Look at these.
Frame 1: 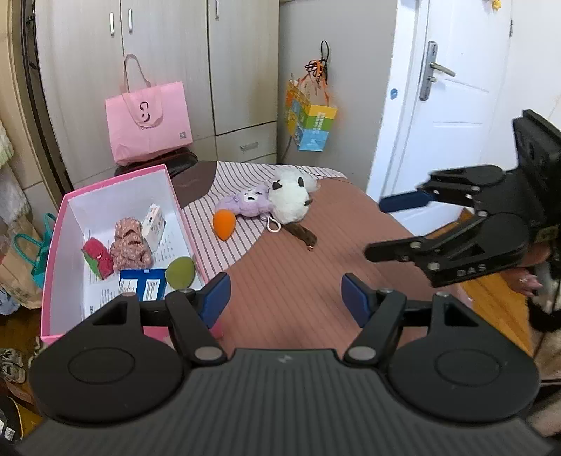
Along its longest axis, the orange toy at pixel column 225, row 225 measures 5cm.
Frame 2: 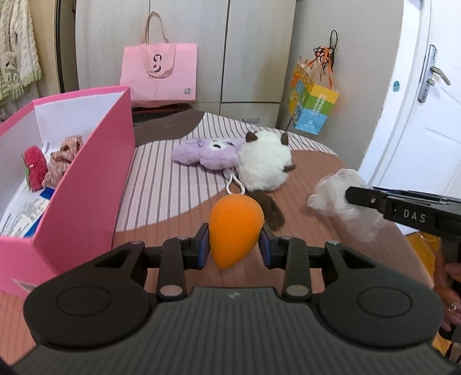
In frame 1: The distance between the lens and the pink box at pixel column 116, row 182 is 38cm.
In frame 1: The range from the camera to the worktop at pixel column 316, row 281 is 38cm.
